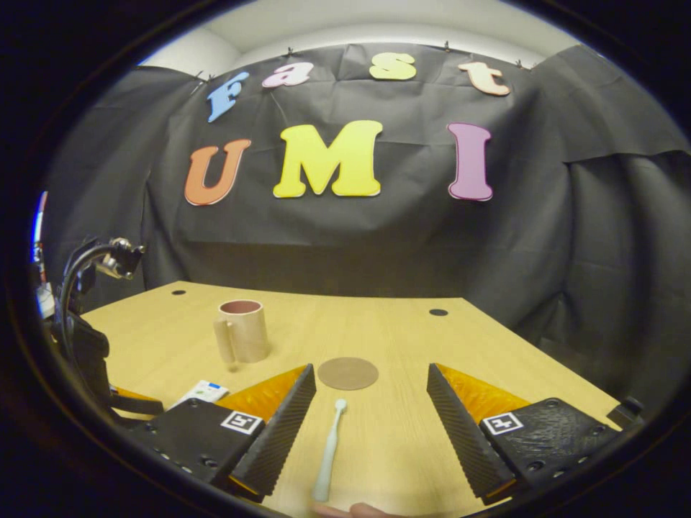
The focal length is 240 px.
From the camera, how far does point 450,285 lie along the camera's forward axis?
684 millimetres

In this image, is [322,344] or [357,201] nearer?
[322,344]

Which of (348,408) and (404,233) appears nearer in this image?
(348,408)

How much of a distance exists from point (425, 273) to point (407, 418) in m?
0.550

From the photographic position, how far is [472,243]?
644mm

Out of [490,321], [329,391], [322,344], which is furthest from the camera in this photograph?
[490,321]

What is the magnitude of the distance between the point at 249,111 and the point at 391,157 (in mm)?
688

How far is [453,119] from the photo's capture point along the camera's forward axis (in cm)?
59.9

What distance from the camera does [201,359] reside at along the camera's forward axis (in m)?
0.310

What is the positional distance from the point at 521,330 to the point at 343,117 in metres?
1.092

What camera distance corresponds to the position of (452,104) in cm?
59.5

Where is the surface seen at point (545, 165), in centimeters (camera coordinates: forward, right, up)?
(53.3, 70.7, 40.5)

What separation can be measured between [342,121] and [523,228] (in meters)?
0.747

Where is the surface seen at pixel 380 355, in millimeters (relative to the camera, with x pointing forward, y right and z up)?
(365, 56, -188)

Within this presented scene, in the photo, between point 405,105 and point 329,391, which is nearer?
point 329,391

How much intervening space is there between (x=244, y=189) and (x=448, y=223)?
0.714 meters

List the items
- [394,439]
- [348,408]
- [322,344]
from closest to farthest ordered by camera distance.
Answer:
[394,439] → [348,408] → [322,344]

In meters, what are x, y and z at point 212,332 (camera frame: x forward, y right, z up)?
(0.426, -0.301, -0.179)

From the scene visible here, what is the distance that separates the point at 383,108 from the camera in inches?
25.52

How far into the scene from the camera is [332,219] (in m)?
0.711

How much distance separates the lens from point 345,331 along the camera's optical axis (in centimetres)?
47.2

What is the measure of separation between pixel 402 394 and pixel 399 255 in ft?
1.663

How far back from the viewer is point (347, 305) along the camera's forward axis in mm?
651
